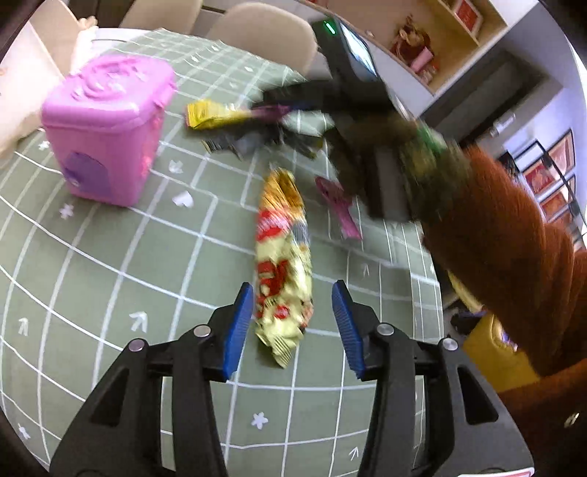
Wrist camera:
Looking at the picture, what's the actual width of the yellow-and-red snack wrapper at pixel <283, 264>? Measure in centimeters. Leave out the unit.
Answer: 4.2
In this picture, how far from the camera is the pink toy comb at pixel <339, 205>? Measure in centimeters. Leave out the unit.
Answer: 23.2
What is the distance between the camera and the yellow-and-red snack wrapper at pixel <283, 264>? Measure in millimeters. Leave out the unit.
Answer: 162
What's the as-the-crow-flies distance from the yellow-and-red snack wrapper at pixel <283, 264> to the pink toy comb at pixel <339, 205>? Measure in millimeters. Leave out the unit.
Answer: 104
